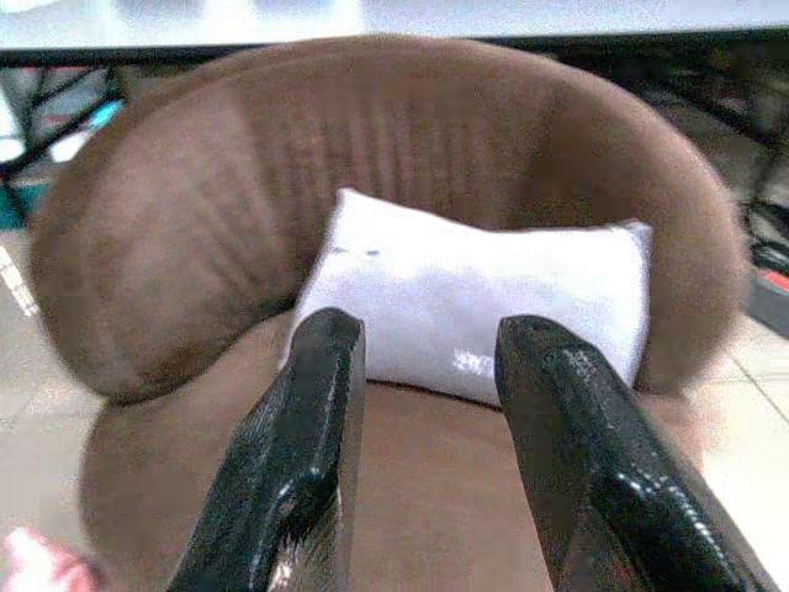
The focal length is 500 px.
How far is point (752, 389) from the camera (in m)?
1.066
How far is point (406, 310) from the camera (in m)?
0.554
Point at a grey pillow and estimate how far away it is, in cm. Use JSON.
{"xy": [480, 304], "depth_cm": 53.0}
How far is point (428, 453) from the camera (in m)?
0.524
